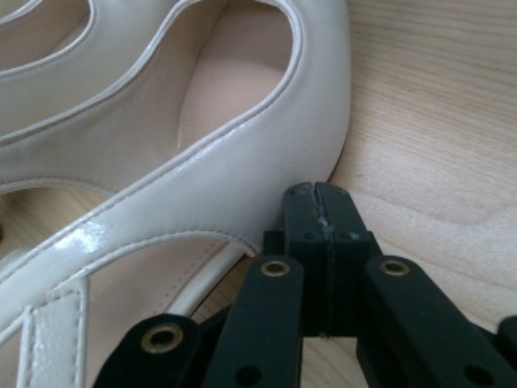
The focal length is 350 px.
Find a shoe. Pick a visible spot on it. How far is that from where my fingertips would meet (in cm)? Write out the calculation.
Where the fingertips would meet: at (312, 214), depth ≈ 11.2 cm
Shoe: at (241, 136), depth ≈ 9.6 cm
Ahead = object depth - fingertip depth = 9.6 - 11.2 = -1.6 cm
Right of the fingertips ≈ -2.1 cm
Down from the fingertips ≈ -2.2 cm
Distance = sqrt(ahead^2 + right^2 + down^2) = sqrt((-1.6)^2 + (-2.1)^2 + (-2.2)^2) = 3.4 cm
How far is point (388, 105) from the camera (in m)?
0.13
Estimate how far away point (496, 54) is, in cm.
12.0
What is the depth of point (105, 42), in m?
0.16
